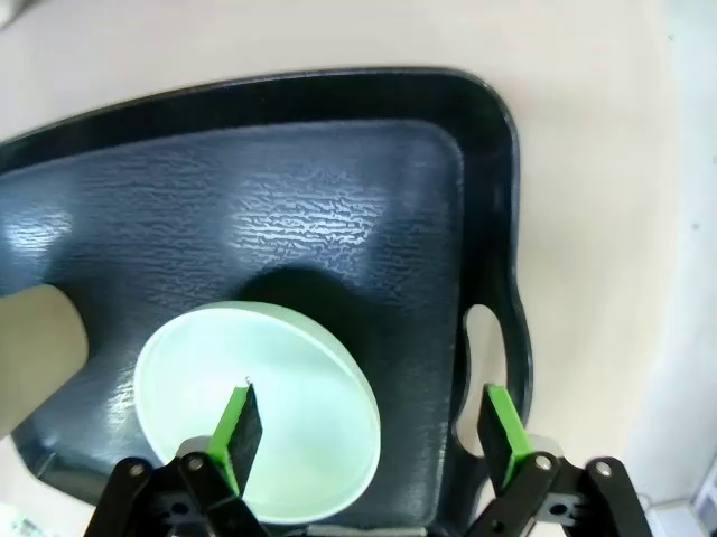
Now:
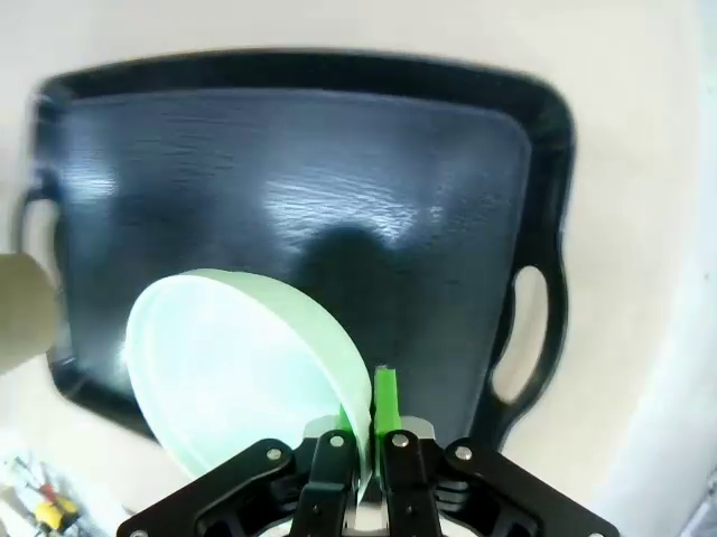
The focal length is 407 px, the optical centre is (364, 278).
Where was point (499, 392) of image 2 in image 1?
[465, 444]
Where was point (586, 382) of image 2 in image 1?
[567, 414]
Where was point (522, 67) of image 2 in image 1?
[439, 58]
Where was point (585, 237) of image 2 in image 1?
[547, 257]
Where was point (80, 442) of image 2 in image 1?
[66, 511]
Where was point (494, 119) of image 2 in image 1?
[412, 130]
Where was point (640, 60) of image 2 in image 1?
[593, 24]
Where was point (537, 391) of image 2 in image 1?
hidden
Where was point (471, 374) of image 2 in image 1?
[430, 427]
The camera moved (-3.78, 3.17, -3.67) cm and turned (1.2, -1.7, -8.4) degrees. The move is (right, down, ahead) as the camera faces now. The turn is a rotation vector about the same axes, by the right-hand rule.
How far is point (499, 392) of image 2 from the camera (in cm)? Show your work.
In image 1: (465, 444)
Lens distortion: too large to triangulate
Depth by eye ~ 24.1 cm
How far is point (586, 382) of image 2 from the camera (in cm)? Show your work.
In image 1: (567, 414)
Lens distortion: too large to triangulate
Depth by eye ~ 24.2 cm
